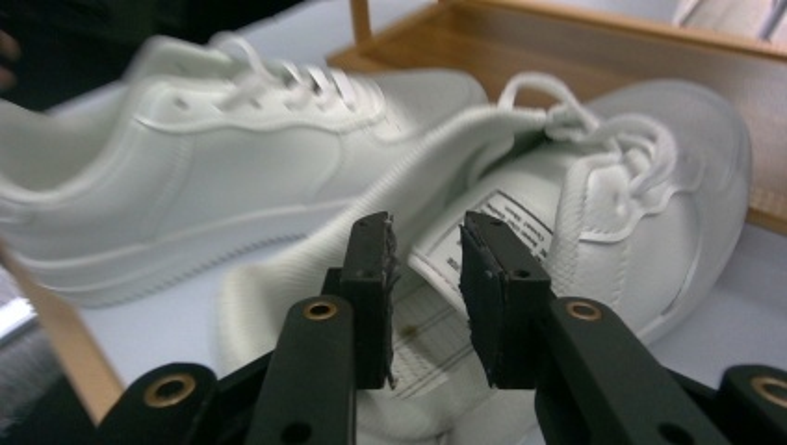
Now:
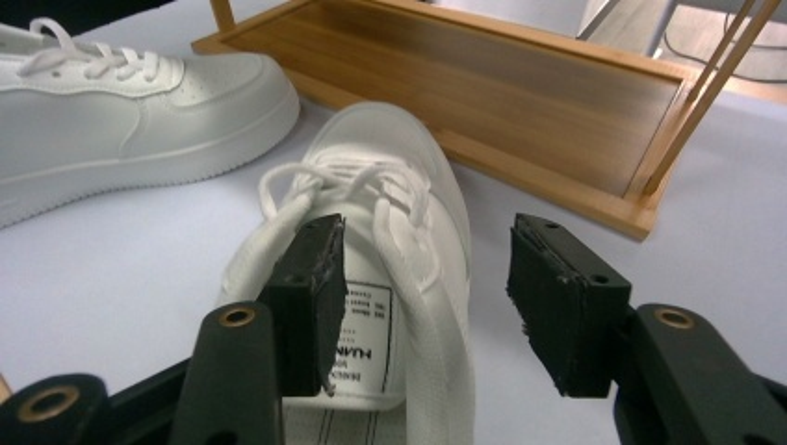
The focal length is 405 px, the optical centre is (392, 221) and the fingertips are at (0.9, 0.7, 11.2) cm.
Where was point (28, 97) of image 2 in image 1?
[228, 134]
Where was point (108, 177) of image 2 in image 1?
[287, 225]
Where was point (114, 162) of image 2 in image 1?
[299, 208]
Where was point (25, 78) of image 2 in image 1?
[225, 112]
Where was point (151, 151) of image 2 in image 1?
[341, 194]
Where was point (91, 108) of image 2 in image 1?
[290, 145]
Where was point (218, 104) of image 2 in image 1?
[425, 137]
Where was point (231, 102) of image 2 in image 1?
[439, 134]
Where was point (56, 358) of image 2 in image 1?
out of view
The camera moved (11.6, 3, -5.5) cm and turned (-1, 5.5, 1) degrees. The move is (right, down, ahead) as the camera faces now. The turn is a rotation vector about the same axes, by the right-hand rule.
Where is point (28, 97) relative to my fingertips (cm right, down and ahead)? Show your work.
Match in image 1: (228, 134)
Lens distortion: small
With the camera's turn undone = (228, 134) rotated by (1, -5.5, -1) degrees = (178, 126)
Disparity in x = 178 − 28 = 150 px
Pixels from centre = 178 − 392 = -214 px
Depth = (focal length × move right − pixels from centre × move ahead) / disparity = (405 × 11.6 − (-214) × (-5.5)) / 150 = (4698 − 1177) / 150 = 3521 / 150 = 23.5 cm
Right of the camera ≈ -21.3 cm
Down from the camera ≈ -7.3 cm
From the fingertips = (right, down, depth) − fingertips = (-21.3, -7.3, 23.5) − (0.9, 0.7, 11.2) = (-22.2, -8.0, 12.3) cm
Is that point where the fingertips would close? no
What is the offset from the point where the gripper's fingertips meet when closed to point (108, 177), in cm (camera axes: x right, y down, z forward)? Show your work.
Match in image 1: (287, 225)
Lens distortion: small
With the camera's turn undone = (287, 225) rotated by (1, -5.5, -1) degrees = (244, 220)
Disparity in x = 244 − 108 = 136 px
Pixels from centre = 244 − 392 = -148 px
Depth = (focal length × move right − pixels from centre × move ahead) / disparity = (405 × 11.6 − (-148) × (-5.5)) / 136 = (4698 − 814) / 136 = 3884 / 136 = 28.6 cm
Right of the camera ≈ -20.3 cm
Down from the camera ≈ -3.2 cm
From the fingertips = (right, down, depth) − fingertips = (-20.3, -3.2, 28.6) − (0.9, 0.7, 11.2) = (-21.2, -3.9, 17.4) cm
Is that point where the fingertips would close? no
